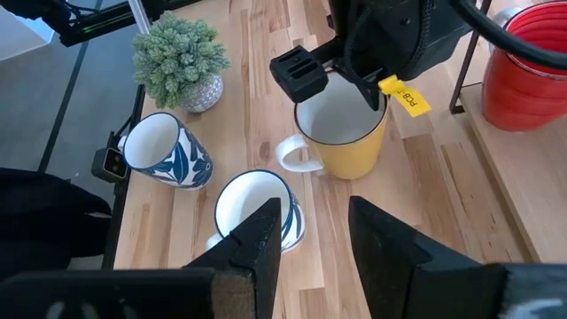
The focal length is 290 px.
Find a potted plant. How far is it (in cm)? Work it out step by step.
Pixel: (180, 60)
Edges: (167, 106), (190, 21)
Size in the image = √((190 - 167)² + (106 - 21)²) = 88 px
True size ≈ 13.6 cm
Distance from the camera = focal length · true size / size in the image = 290 · 13.6 / 88 = 44.8 cm
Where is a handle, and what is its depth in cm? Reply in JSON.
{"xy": [294, 143], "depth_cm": 31.0}
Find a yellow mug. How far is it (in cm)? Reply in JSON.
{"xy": [341, 125], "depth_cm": 32.5}
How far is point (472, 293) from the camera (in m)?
0.044
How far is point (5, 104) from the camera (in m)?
2.369
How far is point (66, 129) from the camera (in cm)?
200.8
